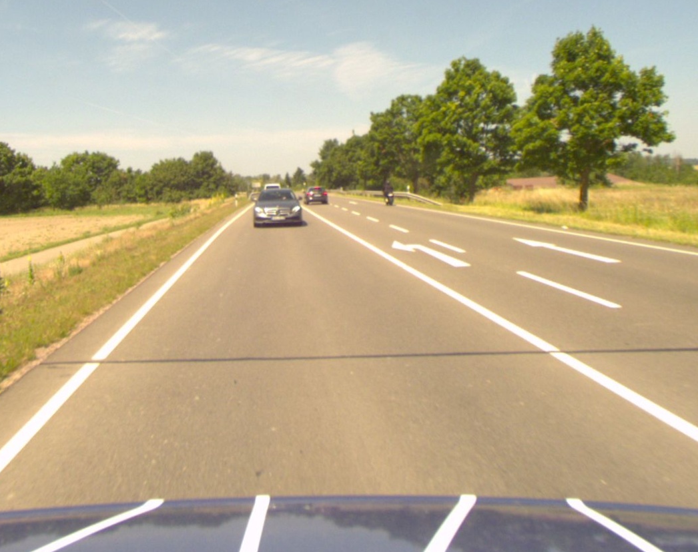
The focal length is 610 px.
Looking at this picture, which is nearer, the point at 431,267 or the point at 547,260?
the point at 431,267

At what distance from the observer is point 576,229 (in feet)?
63.5

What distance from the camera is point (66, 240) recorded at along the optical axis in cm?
3638

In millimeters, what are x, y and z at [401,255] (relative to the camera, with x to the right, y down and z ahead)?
(1061, -485, 13726)

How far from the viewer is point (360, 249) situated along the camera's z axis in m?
15.2

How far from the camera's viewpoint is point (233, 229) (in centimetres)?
2266

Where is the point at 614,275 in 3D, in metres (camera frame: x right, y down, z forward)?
(4.26, -0.09, 10.81)

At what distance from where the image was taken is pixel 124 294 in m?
9.19

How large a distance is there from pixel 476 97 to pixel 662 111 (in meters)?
14.4

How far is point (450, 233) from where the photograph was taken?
63.0 feet

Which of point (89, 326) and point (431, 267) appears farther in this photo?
point (431, 267)

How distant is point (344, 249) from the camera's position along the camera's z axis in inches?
601

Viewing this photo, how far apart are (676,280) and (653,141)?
49.4ft

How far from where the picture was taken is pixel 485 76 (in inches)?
1470

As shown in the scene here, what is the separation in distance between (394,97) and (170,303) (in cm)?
5018

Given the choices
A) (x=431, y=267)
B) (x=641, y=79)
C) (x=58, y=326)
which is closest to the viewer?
(x=58, y=326)

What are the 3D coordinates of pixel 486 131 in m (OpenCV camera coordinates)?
(8.03, -8.85, 37.36)

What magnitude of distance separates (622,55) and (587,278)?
18.4 meters

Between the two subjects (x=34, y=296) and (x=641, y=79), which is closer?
(x=34, y=296)

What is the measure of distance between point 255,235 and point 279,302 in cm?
1128

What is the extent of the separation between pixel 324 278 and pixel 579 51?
18.2 metres

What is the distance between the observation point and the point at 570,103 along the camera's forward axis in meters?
23.7

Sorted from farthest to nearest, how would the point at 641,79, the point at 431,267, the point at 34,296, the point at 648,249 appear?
the point at 641,79
the point at 648,249
the point at 431,267
the point at 34,296
